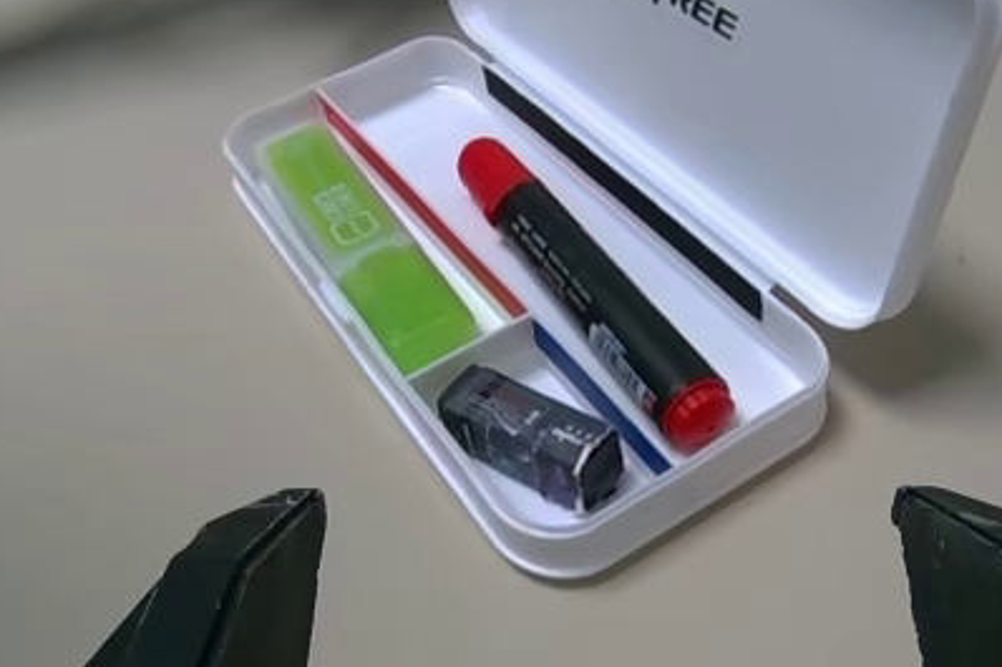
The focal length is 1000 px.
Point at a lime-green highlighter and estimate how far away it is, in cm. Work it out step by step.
Position in the image: (383, 273)
Opposite edges: (330, 271), (398, 223)
Size in the image = √((398 - 330)² + (271 - 223)²) = 83 px
Real size ≈ 2.3 cm
Distance from the camera = focal length × real size / size in the image = 1000 × 2.3 / 83 = 27.7 cm
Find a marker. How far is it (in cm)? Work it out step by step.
Position in the image: (653, 361)
Opposite edges: (570, 310), (617, 268)
Size in the image = √((617 - 570)² + (310 - 268)²) = 63 px
Real size ≈ 1.5 cm
Distance from the camera = focal length × real size / size in the image = 1000 × 1.5 / 63 = 23.8 cm
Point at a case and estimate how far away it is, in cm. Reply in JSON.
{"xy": [736, 59], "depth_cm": 22.5}
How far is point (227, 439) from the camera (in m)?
0.25
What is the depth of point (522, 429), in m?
0.22
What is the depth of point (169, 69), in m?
0.36
